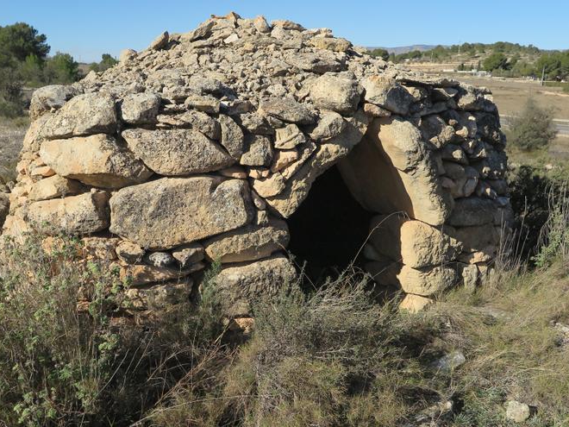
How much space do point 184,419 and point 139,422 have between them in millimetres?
231

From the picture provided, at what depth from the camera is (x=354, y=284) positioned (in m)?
4.40

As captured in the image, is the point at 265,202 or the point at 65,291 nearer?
the point at 65,291

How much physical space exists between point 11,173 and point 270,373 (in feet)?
21.2

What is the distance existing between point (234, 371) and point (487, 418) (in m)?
1.45

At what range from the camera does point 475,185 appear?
438 cm

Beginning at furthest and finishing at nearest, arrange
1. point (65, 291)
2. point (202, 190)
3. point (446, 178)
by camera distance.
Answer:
point (446, 178), point (202, 190), point (65, 291)

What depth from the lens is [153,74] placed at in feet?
13.5

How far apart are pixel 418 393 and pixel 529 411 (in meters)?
0.63

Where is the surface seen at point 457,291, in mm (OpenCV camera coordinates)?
(1442, 655, 4283)

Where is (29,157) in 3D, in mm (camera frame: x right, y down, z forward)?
(-1872, -412, 3732)

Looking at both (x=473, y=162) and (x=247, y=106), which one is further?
(x=473, y=162)

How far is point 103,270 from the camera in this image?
2.90 metres

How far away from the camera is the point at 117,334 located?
2.62 metres

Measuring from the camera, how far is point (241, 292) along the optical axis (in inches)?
132

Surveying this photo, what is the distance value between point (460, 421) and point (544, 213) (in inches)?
145

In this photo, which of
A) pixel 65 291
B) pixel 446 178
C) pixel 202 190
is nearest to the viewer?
pixel 65 291

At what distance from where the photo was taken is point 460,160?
4276 mm

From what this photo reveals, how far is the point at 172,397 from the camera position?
2724 millimetres

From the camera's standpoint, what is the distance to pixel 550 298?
4065 millimetres

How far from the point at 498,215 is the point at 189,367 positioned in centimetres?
309

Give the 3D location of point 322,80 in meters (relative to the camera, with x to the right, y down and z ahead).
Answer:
(0.28, -0.98, 3.78)

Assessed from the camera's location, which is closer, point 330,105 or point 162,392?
point 162,392
